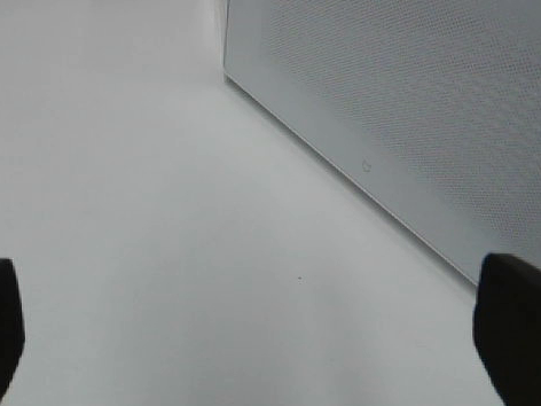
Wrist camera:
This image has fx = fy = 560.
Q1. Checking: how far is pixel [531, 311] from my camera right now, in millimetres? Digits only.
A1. 105

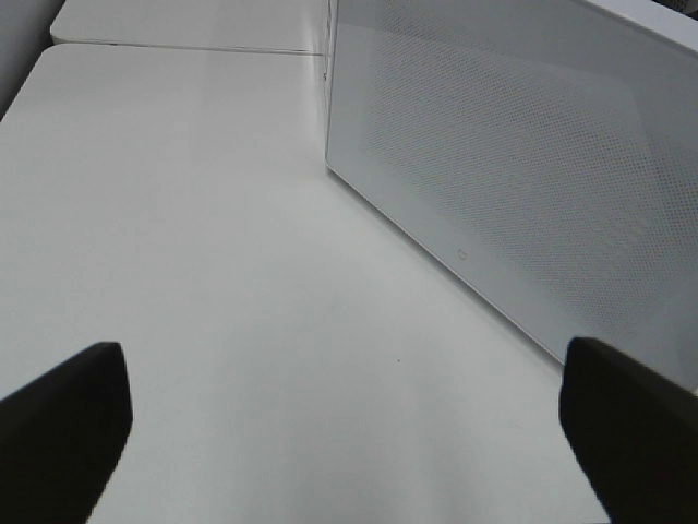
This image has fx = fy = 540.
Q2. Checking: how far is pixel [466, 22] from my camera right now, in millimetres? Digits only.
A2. 336

